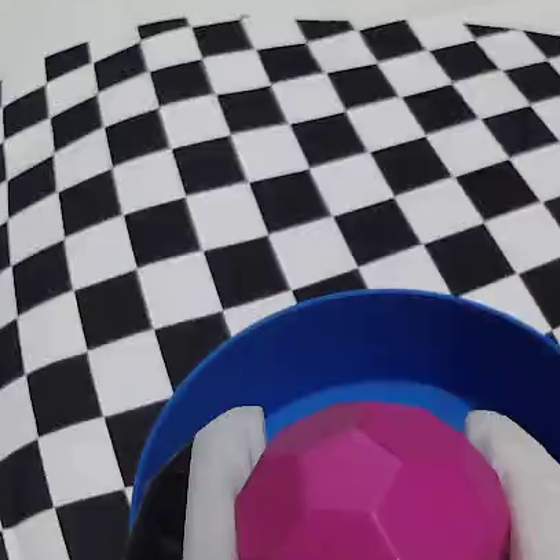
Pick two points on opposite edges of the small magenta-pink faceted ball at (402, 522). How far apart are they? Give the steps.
Actual size: about 3.2 cm
Edge pixels: (237, 522), (509, 522)
Size in pixels = 509 - 237 = 272 px
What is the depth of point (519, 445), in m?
0.098
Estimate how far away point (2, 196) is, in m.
0.223
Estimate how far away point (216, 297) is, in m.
0.204
